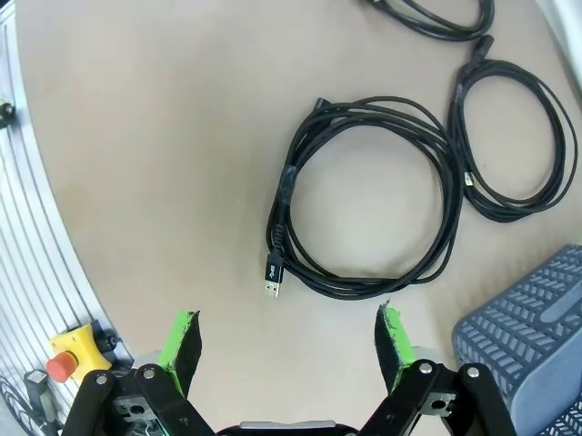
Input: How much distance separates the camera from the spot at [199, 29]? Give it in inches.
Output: 10.0 inches
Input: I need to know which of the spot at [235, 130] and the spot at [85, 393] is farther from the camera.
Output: The spot at [235, 130]
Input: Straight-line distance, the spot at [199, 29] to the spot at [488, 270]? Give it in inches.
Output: 14.2 inches
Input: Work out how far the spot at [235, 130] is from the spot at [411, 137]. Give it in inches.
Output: 5.9 inches
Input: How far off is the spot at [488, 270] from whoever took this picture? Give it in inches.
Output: 11.3 inches
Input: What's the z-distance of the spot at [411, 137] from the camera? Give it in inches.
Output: 10.3 inches
